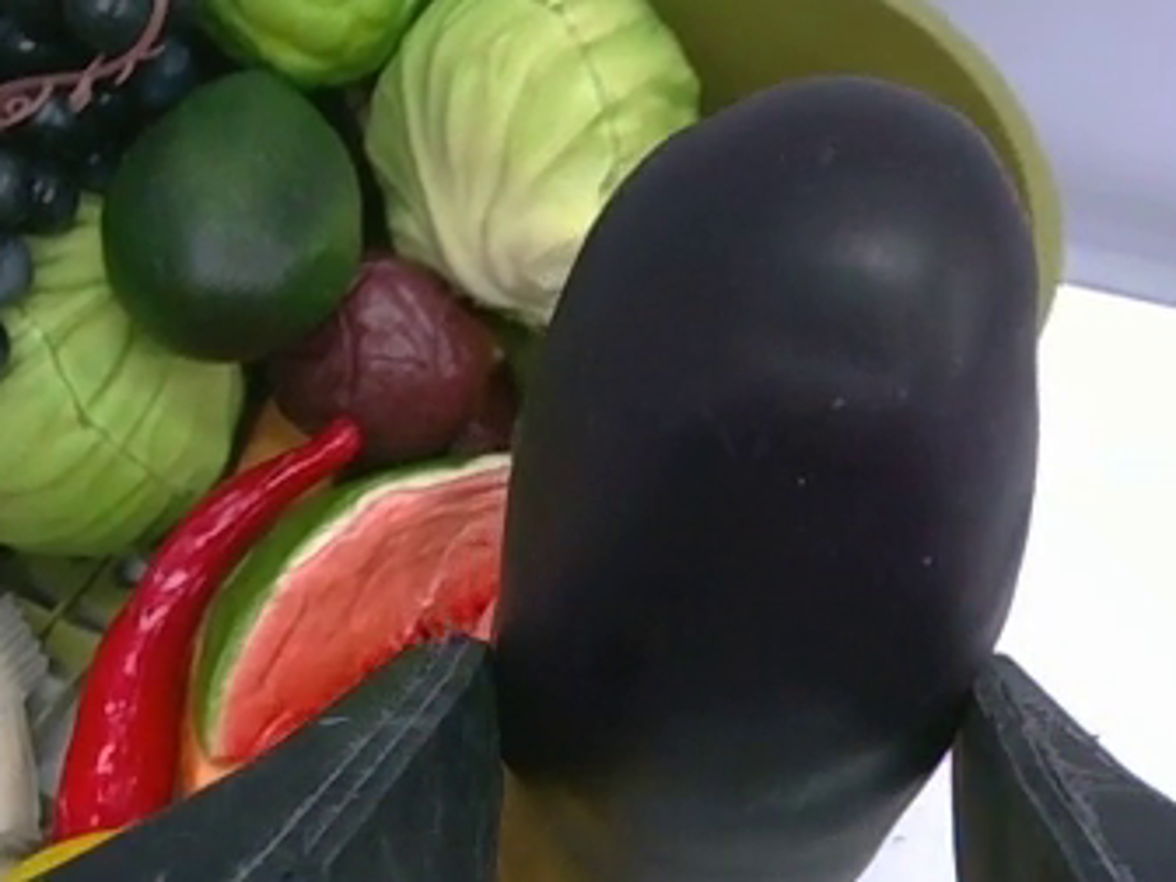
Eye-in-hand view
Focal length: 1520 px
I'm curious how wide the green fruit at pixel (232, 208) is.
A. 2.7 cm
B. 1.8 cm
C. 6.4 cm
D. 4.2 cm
C
